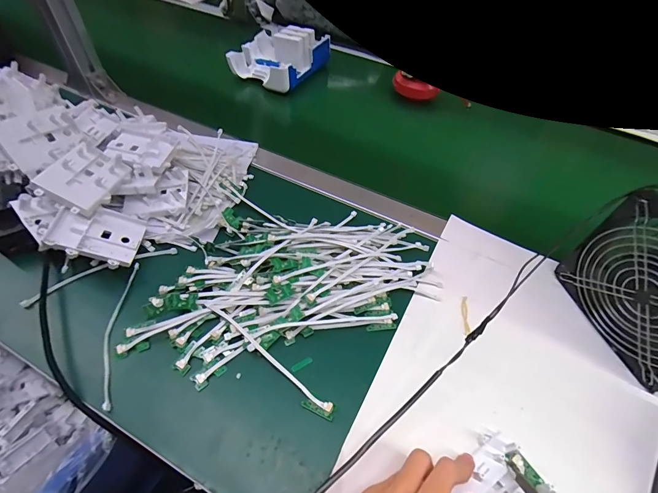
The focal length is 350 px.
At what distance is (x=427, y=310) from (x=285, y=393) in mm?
177

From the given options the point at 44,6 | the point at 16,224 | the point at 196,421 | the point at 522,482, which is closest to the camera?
the point at 522,482

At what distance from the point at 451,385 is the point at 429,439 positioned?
0.056 meters

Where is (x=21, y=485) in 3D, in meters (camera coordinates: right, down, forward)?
(-0.373, 0.290, 0.423)

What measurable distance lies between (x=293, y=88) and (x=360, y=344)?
1.607 feet

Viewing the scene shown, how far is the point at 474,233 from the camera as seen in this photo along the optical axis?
0.455 m

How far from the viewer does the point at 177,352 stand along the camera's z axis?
34.0 centimetres

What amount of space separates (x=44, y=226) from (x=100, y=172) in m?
0.081

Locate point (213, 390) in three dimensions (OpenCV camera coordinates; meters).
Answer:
(-0.108, 0.134, 0.324)

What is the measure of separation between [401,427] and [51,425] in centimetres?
66.2

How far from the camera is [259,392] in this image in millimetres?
325

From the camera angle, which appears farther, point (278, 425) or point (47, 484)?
point (47, 484)

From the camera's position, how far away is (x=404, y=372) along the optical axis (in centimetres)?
34.7

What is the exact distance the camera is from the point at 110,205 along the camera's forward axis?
1.357 ft

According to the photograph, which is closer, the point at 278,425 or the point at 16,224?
the point at 278,425

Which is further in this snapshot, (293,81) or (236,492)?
(293,81)

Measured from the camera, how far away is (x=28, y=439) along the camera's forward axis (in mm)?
579

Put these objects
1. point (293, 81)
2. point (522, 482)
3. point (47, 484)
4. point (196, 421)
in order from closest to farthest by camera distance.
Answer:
point (522, 482) < point (196, 421) < point (47, 484) < point (293, 81)

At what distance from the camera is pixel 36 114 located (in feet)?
1.292

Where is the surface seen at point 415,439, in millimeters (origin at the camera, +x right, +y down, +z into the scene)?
(77, 172, 310)

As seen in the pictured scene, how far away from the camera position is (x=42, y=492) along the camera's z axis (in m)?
0.398

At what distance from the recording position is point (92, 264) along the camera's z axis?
389 mm

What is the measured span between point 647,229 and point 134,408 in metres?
0.483
